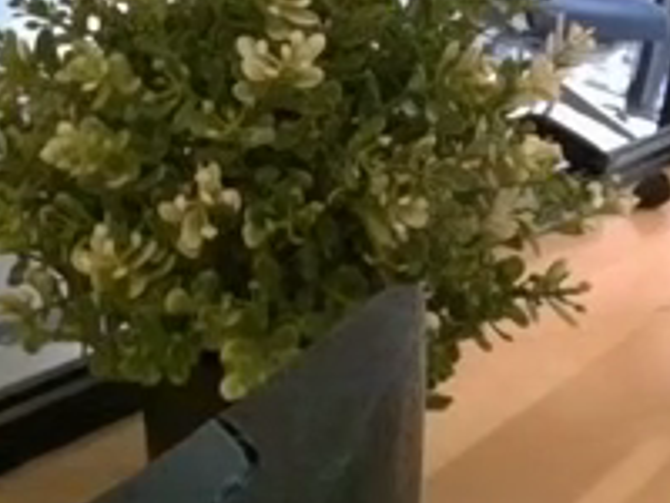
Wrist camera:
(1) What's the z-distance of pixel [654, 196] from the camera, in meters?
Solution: 0.675 meters
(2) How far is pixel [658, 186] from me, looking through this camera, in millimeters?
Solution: 676 millimeters
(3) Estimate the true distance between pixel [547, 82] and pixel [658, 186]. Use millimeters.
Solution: 405 millimeters
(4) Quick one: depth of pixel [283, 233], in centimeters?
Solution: 27.2 centimeters
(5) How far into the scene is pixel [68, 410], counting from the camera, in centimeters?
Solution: 40.7 centimeters
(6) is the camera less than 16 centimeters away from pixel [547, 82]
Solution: nope
